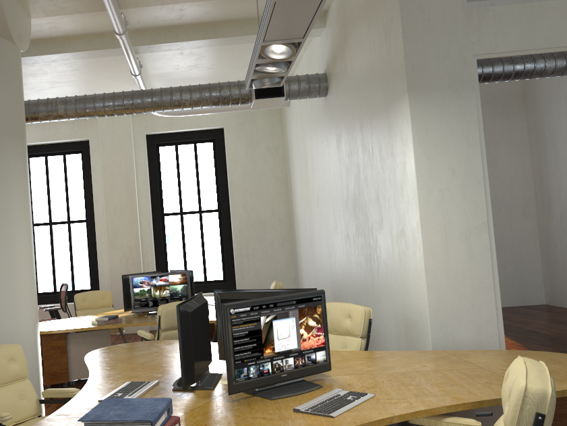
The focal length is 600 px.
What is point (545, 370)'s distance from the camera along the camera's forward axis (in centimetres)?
277

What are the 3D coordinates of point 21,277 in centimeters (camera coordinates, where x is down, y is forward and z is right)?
(59, 512, -237)

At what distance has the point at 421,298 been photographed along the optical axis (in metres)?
5.35

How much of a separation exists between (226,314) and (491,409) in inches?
63.2

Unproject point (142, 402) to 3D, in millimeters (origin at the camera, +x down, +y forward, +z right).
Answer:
(821, 2510, -601)

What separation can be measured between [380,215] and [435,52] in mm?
1669

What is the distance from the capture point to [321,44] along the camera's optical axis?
27.3 ft

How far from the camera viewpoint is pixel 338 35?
7.38 metres

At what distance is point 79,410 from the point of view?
3.23 metres

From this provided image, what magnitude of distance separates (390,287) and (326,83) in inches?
123

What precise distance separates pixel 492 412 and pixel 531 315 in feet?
26.9

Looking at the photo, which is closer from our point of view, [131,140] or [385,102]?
[385,102]

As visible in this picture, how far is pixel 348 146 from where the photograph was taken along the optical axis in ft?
24.0

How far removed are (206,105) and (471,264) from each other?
4114 mm

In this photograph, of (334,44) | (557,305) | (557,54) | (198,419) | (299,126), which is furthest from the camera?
(557,305)

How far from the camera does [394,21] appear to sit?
5.49 m

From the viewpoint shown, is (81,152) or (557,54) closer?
(557,54)

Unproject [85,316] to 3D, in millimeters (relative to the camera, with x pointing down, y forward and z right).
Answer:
(1456, 7997, -2742)

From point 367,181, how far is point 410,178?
1.30 meters

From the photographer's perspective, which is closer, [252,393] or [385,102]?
[252,393]

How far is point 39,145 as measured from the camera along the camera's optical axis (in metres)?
11.7

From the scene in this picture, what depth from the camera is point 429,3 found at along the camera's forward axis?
17.6ft

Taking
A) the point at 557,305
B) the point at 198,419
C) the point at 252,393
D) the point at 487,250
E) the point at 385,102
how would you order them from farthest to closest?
the point at 557,305 > the point at 385,102 > the point at 487,250 > the point at 252,393 > the point at 198,419
